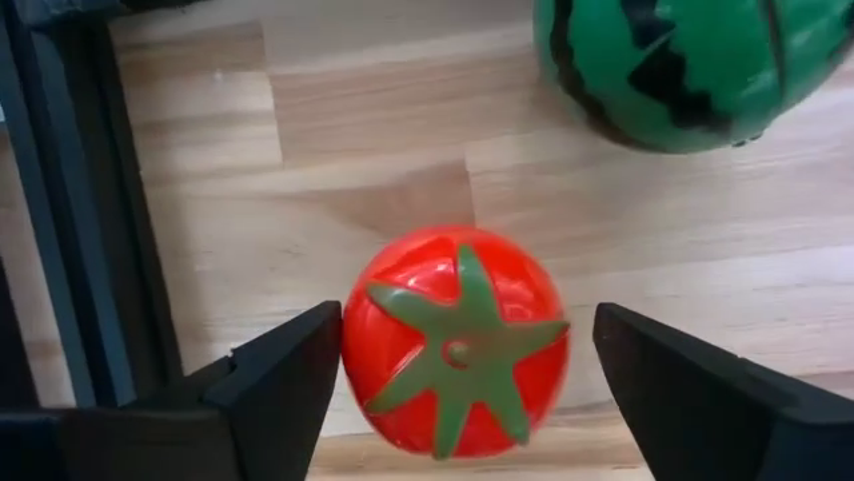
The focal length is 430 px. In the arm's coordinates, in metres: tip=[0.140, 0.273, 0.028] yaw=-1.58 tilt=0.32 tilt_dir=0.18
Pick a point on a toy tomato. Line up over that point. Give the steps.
Toy tomato: pixel (455, 340)
Going straight down, the gripper lands at: (470, 321)
Gap right in the image ≈ -0.003 m
Gap up in the image ≈ -0.001 m
Image right, in the arm's axes = (cos(yaw), sin(yaw)) = (cos(-1.58), sin(-1.58)) = (-0.009, -1.000)
Image up, in the arm's axes = (-sin(yaw), cos(yaw)) = (1.000, -0.009)
Move = gap right × image right + gap up × image up = -0.003 × (-0.009, -1.000) + (-0.001) × (1.000, -0.009) = (-0.001, 0.003) m
Goal = tip + move = (0.140, 0.273) + (-0.001, 0.003) = (0.139, 0.276) m
Length of the move = √((-0.001)² + 0.003²) = 0.003 m
Lined up before moving (within 0.02 m)? 0.003 < 0.02, so yes
